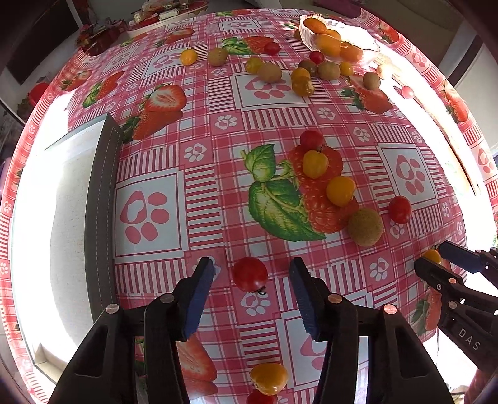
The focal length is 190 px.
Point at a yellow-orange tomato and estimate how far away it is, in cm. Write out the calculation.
Pixel: (315, 162)
Edge pixels: (302, 160), (326, 169)
Apparent size = sqrt((326 - 302)^2 + (169 - 160)^2) = 26 px
Real size ≈ 1.8 cm
Distance = focal length * real size / apparent size = 190 * 1.8 / 26 = 13.2 cm
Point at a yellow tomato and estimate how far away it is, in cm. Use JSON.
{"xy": [341, 187], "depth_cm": 12.2}
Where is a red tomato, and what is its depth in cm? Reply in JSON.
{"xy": [400, 206], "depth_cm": 11.6}
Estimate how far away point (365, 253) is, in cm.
12.4
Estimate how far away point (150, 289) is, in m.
0.119
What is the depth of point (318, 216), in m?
0.132
